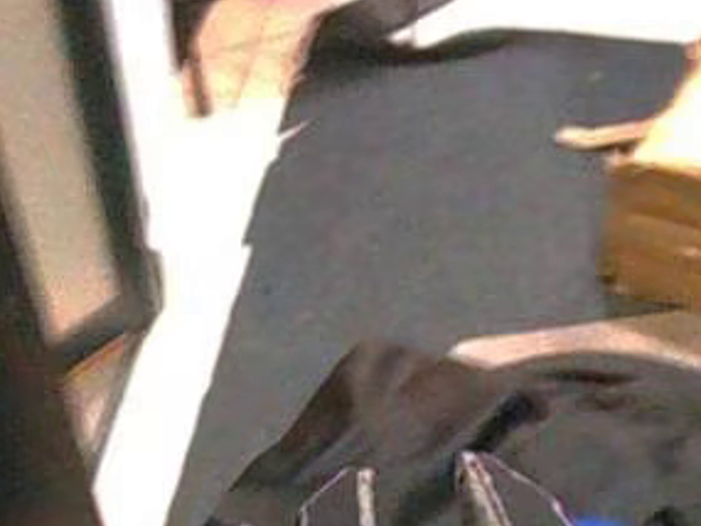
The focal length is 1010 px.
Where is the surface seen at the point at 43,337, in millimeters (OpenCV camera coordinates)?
(-101, 25, 324)

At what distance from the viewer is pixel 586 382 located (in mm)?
410

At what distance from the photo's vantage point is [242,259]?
1.296 meters

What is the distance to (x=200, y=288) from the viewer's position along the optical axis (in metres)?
1.249

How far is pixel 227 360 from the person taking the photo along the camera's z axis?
3.785ft

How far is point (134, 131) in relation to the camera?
108.6 cm

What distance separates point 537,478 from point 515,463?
0.011m

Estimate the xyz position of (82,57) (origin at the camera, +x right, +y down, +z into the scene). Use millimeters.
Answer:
(-265, -200, 1001)

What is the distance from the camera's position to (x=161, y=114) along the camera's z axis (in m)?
1.191

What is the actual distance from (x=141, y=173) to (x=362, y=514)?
105.8 centimetres

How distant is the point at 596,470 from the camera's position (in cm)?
35.7

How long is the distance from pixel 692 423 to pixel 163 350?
85.3cm

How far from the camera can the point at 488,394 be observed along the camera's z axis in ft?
1.278

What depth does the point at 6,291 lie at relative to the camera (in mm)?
290

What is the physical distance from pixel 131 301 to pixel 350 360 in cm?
79.8

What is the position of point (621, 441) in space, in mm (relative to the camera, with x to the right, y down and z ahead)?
(100, 67, 371)
